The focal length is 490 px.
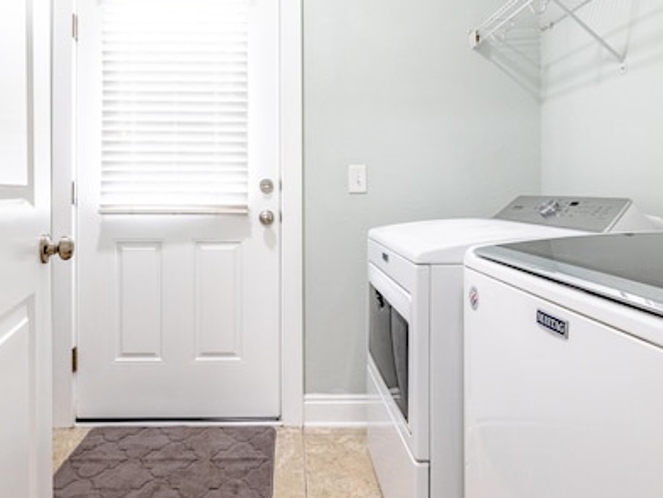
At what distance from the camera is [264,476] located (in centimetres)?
178

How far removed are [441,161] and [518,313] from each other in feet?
4.55

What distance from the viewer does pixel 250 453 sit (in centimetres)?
193

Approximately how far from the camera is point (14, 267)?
0.79 m

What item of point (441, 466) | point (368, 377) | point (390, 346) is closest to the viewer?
point (441, 466)

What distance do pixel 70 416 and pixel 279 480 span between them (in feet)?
3.24

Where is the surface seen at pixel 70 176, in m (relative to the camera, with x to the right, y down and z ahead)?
(-1.11, -0.31, 2.01)

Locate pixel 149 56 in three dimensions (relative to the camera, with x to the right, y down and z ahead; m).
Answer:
(-0.78, -0.83, 2.00)

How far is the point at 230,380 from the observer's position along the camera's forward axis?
2144mm

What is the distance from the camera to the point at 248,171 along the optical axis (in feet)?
6.81

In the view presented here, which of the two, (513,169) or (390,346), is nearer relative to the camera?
(390,346)

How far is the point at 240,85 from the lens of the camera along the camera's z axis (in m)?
2.04

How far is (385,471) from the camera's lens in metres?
1.60

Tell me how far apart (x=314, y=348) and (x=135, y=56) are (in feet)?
4.83

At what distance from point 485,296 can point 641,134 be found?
2.95ft

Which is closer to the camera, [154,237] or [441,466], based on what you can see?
[441,466]

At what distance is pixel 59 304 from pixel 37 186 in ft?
4.40

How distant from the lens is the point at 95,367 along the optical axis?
82.9 inches

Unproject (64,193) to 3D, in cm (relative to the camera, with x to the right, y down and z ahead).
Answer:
(-113, -24, 202)

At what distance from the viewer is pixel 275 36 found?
2019 millimetres

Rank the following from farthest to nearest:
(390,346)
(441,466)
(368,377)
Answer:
(368,377), (390,346), (441,466)

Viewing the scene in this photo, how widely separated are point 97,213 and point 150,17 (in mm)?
870

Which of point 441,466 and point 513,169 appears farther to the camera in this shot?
point 513,169
